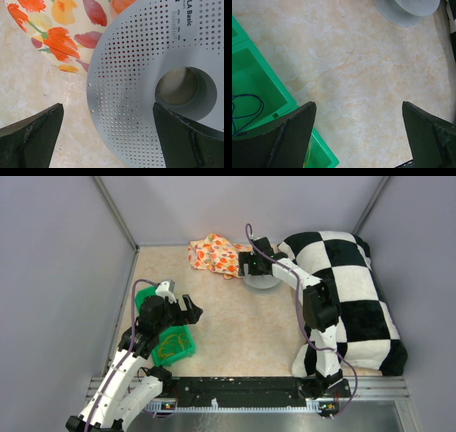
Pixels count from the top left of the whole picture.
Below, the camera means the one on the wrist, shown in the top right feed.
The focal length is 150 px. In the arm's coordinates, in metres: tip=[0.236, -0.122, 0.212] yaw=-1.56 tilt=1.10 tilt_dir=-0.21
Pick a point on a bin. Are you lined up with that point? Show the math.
Bin: pixel (321, 152)
Going straight down, the gripper lands at: (322, 108)
Gap right in the image ≈ -0.007 m
Gap up in the image ≈ -0.080 m
Image right, in the arm's axes = (cos(yaw), sin(yaw)) = (cos(-1.56), sin(-1.56)) = (0.011, -1.000)
Image up, in the arm's axes = (-sin(yaw), cos(yaw)) = (1.000, 0.011)
Move = gap right × image right + gap up × image up = -0.007 × (0.011, -1.000) + (-0.080) × (1.000, 0.011) = (-0.080, 0.006) m
Target = tip + move = (0.236, -0.122) + (-0.080, 0.006) = (0.156, -0.116) m
Distance to move = √((-0.080)² + 0.006²) = 0.080 m
Lined up (within 0.02 m)? 0.080 ≥ 0.02, so no
